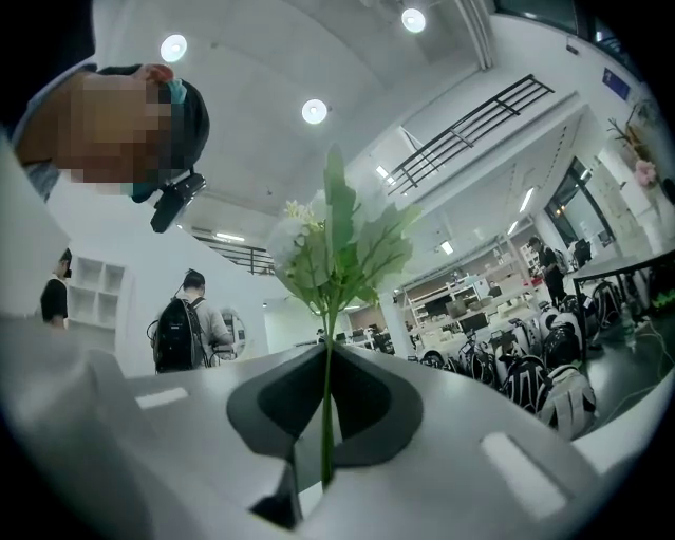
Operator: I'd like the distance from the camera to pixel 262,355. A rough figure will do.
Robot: 176 centimeters
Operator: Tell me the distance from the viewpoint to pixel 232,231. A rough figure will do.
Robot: 615 centimeters
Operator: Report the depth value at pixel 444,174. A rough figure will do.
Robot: 198 centimeters
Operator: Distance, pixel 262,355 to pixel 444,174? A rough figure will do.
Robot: 362 centimeters
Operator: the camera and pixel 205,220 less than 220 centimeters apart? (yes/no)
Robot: no
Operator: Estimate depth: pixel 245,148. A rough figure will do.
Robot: 360 centimeters
